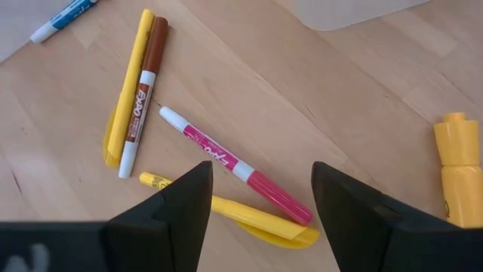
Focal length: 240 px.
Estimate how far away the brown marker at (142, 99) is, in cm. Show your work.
Physical size ~ 13.6 cm
Edge pixels: (123, 177), (163, 17)
Size in pixels = sqrt((163 - 123)**2 + (177 - 17)**2) = 165 px
Distance = focal length * physical size / size in pixels = 240 * 13.6 / 165 = 19.8 cm
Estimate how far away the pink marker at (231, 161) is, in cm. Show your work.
Physical size ~ 13.6 cm
Edge pixels: (161, 108), (309, 220)
Size in pixels = sqrt((309 - 161)**2 + (220 - 108)**2) = 186 px
Distance = focal length * physical size / size in pixels = 240 * 13.6 / 186 = 17.5 cm
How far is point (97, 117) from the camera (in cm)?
22.1
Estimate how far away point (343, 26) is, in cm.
16.5
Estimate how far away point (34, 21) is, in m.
0.245
